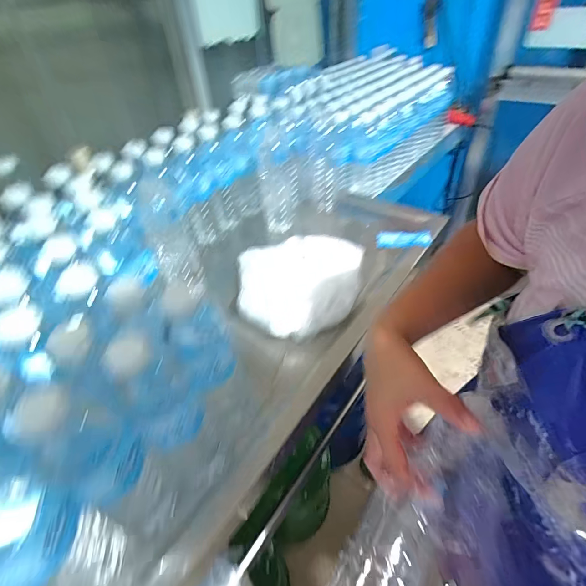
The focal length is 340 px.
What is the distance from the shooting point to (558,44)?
3.443ft

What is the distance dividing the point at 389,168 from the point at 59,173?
71.6 cm

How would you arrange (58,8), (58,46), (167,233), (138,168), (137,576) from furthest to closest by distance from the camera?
(58,46) → (58,8) → (167,233) → (138,168) → (137,576)

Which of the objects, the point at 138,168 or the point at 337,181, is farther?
the point at 337,181

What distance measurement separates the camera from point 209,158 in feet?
2.036

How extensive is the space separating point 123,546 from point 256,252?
0.422 meters

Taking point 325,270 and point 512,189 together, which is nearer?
point 512,189

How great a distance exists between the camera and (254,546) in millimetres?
579

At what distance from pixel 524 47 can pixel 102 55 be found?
1.255 metres

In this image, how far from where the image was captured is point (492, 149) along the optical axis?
1.314 m

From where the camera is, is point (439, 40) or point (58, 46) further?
point (439, 40)

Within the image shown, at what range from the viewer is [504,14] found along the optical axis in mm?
1080

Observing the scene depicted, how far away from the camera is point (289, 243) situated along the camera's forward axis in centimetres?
59.9

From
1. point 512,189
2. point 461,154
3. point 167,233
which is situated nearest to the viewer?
point 512,189

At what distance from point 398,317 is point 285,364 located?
20.5cm

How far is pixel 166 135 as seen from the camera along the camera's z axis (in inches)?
23.15

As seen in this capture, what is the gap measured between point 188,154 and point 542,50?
1.233m

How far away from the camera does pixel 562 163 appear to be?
0.649ft

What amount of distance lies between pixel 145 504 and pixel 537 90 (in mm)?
1530

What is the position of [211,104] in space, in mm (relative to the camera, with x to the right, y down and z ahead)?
(-241, -556, 979)

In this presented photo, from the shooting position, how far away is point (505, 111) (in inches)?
46.67

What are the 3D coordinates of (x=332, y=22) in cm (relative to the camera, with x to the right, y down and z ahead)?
(14.5, -99.1, 119.5)

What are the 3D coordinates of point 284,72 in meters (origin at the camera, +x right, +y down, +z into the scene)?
(-0.020, -0.556, 0.829)
